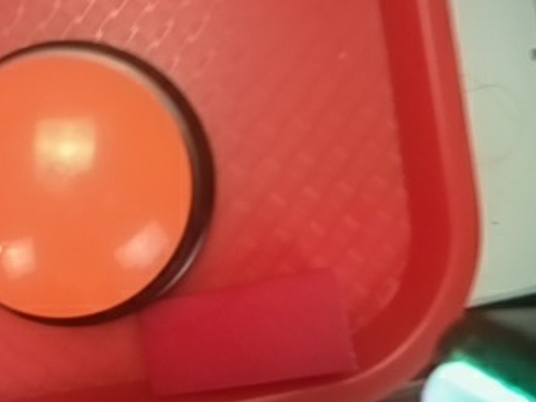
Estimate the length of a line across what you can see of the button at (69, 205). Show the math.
Real size ~ 7.8 cm
Opposite edges: (69, 43), (69, 323)
Size in pixels = 323 - 43 = 280 px
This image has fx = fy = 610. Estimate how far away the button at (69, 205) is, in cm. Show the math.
Distance from the camera = focal length * real size / size in pixels = 610 * 7.8 / 280 = 17.0 cm
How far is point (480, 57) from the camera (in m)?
0.215
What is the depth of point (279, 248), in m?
0.208
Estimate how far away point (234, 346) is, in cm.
19.0
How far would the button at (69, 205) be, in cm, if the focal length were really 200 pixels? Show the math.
Distance from the camera = focal length * real size / size in pixels = 200 * 7.8 / 280 = 5.6 cm
